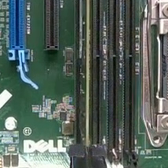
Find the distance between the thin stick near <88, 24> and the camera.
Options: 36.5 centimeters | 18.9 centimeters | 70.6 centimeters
18.9 centimeters
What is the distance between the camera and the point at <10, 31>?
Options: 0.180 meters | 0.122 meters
0.180 meters
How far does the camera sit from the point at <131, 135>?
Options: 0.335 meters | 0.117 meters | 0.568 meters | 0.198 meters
0.198 meters
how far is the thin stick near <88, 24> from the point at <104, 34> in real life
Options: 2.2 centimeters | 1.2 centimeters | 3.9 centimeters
1.2 centimeters
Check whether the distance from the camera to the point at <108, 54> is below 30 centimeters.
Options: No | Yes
Yes
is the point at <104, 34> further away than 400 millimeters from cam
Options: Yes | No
No
